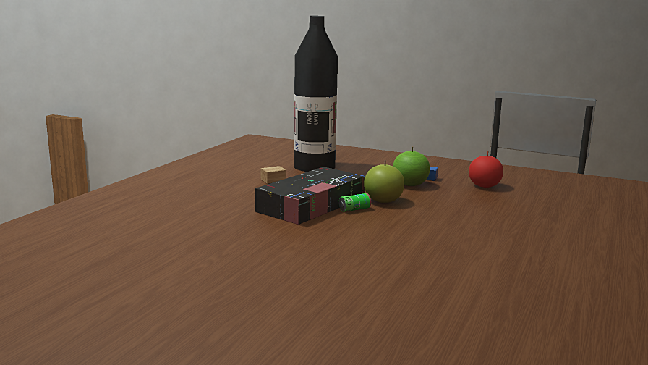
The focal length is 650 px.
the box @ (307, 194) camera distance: 106cm.
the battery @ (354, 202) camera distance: 111cm.
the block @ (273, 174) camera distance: 126cm.
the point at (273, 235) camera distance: 100cm.
